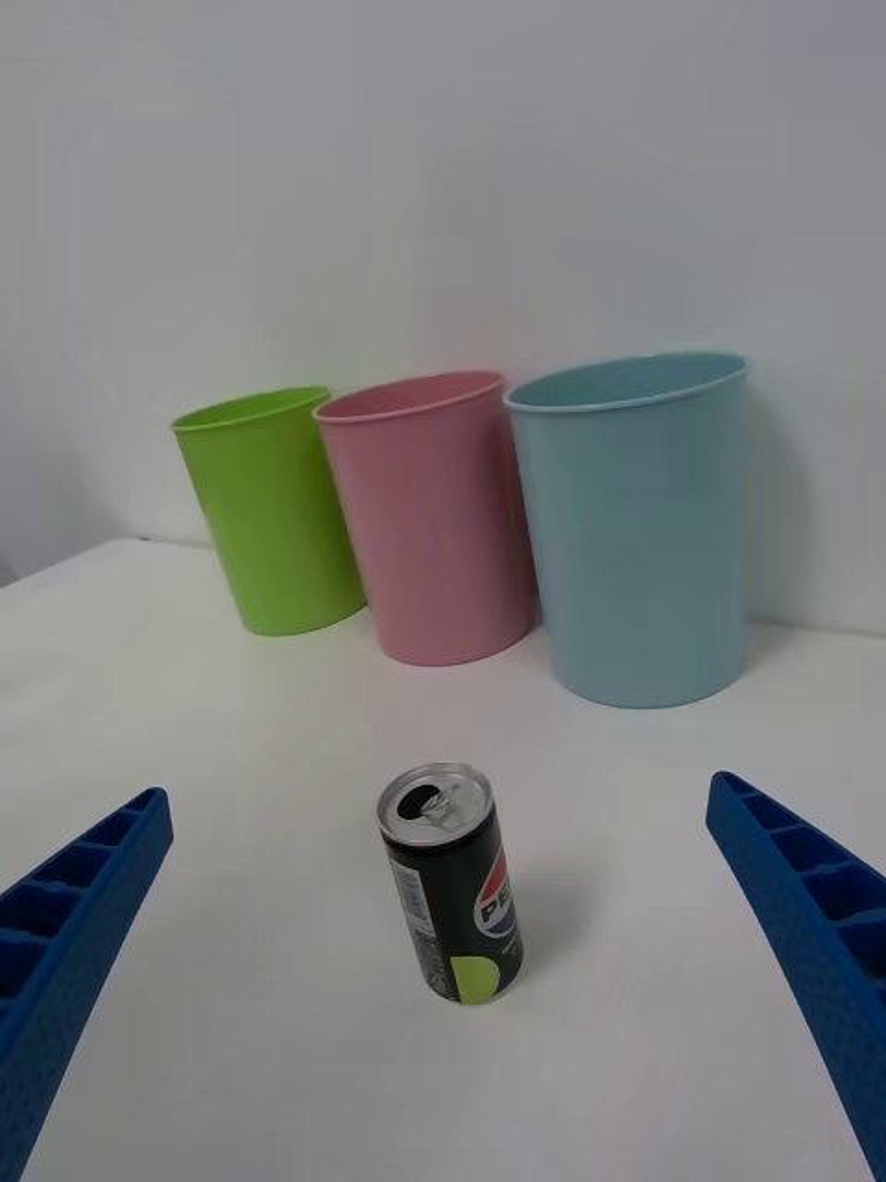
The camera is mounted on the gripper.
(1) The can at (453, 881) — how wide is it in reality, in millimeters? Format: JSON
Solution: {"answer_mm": 49}
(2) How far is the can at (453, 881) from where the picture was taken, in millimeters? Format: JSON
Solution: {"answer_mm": 306}
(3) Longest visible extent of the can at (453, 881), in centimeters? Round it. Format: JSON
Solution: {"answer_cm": 11}
